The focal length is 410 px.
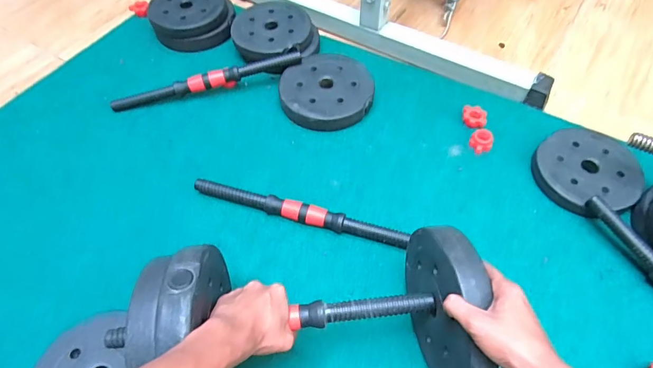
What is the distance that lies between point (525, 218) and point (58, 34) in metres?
1.173

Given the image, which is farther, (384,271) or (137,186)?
(137,186)

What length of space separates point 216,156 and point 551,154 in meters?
0.611

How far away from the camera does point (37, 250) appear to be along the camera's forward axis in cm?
69.4

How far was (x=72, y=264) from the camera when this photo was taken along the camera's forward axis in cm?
67.0

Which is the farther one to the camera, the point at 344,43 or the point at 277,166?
the point at 344,43

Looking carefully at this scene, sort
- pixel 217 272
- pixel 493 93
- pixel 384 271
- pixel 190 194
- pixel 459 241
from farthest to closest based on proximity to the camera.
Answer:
pixel 493 93 → pixel 190 194 → pixel 384 271 → pixel 217 272 → pixel 459 241

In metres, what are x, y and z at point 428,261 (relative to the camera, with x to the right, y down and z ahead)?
(0.125, 0.095, 0.502)

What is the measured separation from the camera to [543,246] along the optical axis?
0.660 m

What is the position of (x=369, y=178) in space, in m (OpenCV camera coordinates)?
(0.077, -0.009, 0.744)

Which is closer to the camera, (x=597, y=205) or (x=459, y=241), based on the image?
(x=459, y=241)

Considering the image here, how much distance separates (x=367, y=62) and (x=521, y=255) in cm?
51.5

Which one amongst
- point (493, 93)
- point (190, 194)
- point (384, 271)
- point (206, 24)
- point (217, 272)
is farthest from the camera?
point (206, 24)

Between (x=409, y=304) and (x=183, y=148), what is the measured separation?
0.532m

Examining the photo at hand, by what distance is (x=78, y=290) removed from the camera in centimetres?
63.6

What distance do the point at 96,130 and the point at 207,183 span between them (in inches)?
12.05

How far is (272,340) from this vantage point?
449mm

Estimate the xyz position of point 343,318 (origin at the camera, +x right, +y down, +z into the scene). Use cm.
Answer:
(2.0, 15.9, 48.8)

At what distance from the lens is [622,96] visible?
873mm

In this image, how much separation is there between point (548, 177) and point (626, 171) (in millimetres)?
133

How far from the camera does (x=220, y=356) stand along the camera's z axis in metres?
0.373

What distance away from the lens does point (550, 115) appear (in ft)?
2.684

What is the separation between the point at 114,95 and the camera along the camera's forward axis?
0.869 metres
